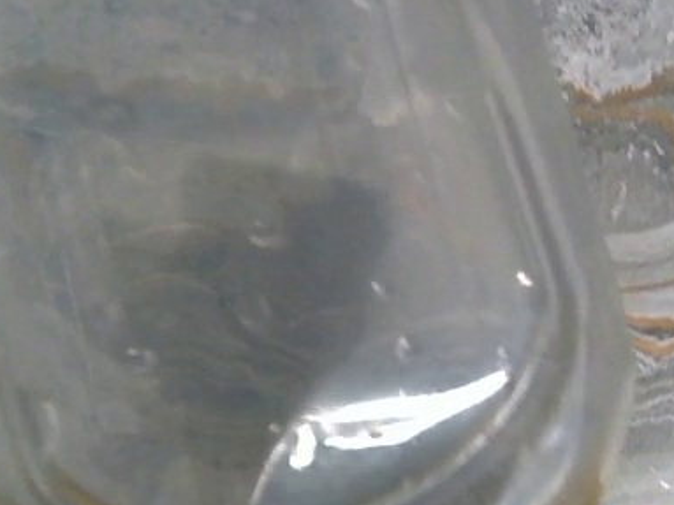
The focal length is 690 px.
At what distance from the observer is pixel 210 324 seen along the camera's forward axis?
10.2 cm

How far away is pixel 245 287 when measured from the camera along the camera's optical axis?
10.3cm

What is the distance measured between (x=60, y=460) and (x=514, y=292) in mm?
72

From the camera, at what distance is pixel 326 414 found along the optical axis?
0.337 feet

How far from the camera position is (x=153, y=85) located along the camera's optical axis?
0.104 metres

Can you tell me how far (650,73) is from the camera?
11.7cm

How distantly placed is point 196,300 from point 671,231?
0.079 meters

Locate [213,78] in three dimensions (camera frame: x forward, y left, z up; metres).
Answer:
(0.105, 0.018, 0.026)

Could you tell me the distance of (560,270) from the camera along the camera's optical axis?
111 mm

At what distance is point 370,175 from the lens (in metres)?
0.108

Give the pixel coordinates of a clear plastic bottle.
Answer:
(254, 278)

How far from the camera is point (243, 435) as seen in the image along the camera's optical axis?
10.1 centimetres

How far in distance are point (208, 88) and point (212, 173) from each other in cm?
1.3

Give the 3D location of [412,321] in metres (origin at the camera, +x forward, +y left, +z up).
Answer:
(0.106, -0.012, -0.011)

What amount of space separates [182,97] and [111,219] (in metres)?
0.021
